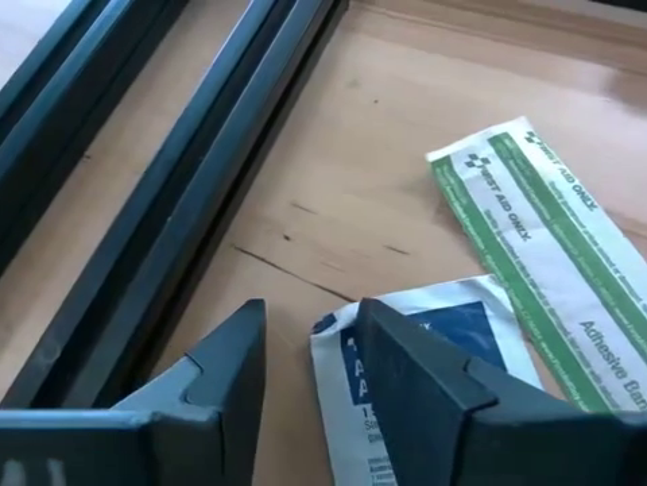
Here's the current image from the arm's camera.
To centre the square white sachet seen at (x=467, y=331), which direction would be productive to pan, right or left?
Right.

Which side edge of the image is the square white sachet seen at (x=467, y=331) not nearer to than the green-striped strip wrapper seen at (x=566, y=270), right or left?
Right.

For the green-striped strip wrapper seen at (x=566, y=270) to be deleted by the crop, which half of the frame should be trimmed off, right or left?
Right.

